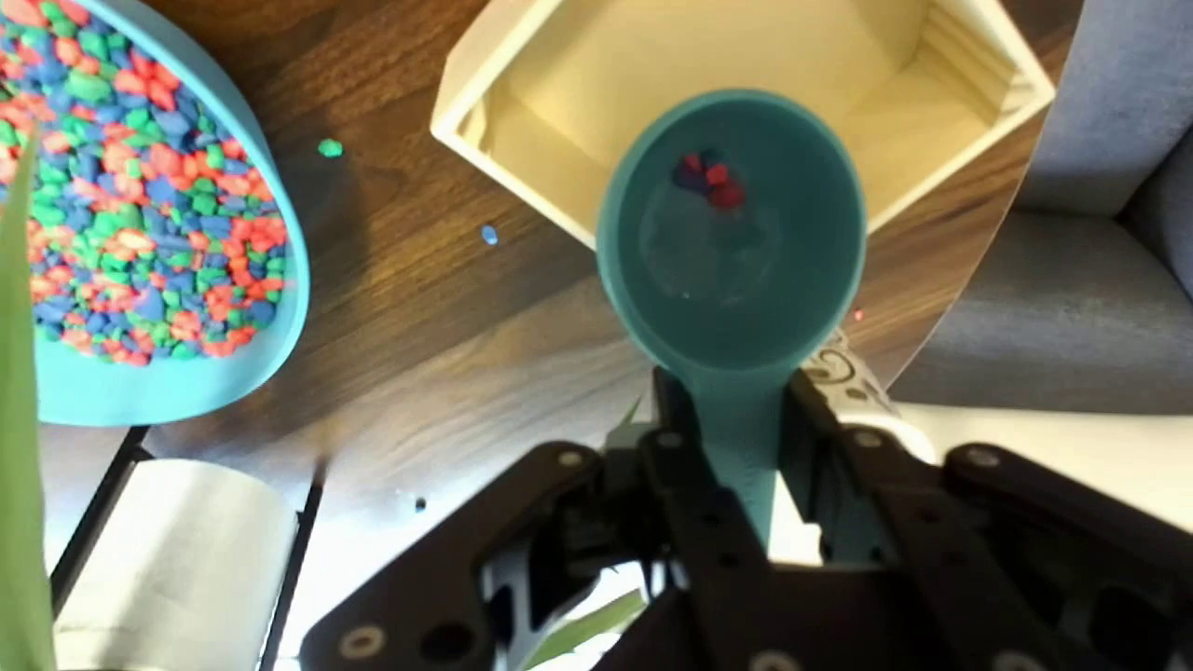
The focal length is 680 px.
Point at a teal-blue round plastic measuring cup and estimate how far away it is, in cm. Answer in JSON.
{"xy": [713, 280], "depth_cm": 17.2}
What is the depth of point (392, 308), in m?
0.321
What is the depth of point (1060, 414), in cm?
123.0
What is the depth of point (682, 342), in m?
0.157
